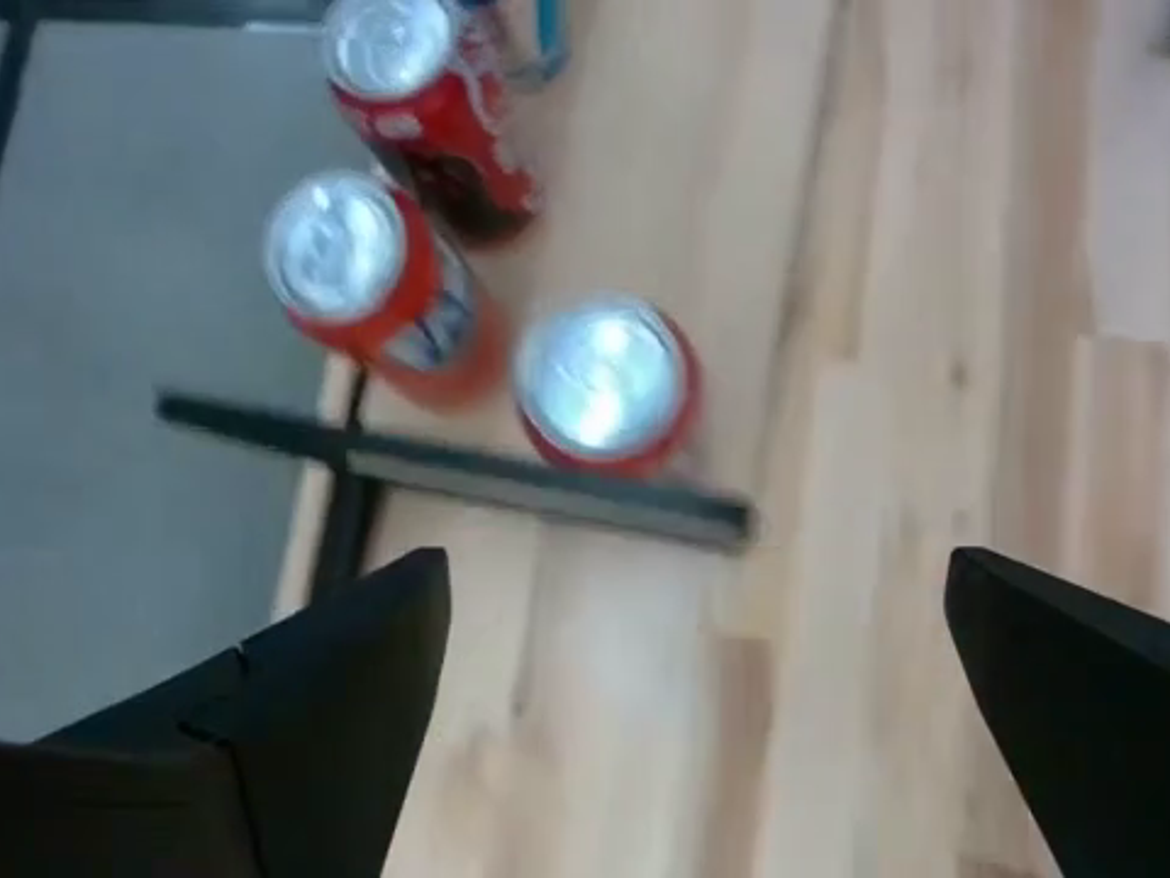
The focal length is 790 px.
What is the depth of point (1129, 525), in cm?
38.5
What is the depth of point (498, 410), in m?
0.392
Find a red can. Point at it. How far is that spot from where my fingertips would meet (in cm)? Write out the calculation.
Where the fingertips would meet: pixel (699, 585), depth ≈ 11.0 cm
Red can: pixel (603, 384), depth ≈ 26.2 cm
Forward = object depth − fingertip depth = 26.2 − 11.0 = 15.2 cm
Right of the fingertips ≈ -1.8 cm
Down from the fingertips ≈ -4.0 cm
Total distance = √(forward² + right² + down²) = √(15.2² + (-1.8)² + (-4.0)²) = 15.8 cm
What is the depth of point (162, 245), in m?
1.427
